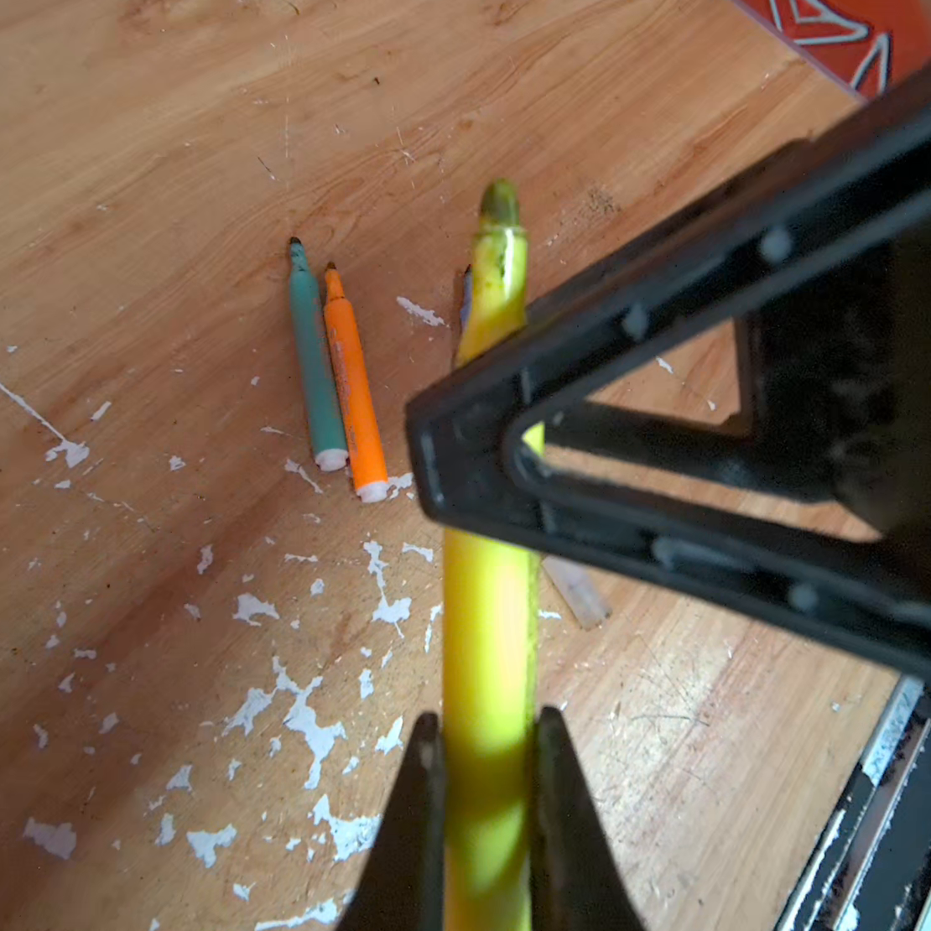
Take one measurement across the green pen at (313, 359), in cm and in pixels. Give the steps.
True size ≈ 12.2 cm
Edges: (293, 238), (333, 471)
Size in pixels = √((333 - 293)² + (471 - 238)²) = 236 px
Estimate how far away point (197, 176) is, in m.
0.317
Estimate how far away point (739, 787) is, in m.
0.249
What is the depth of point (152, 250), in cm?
29.7
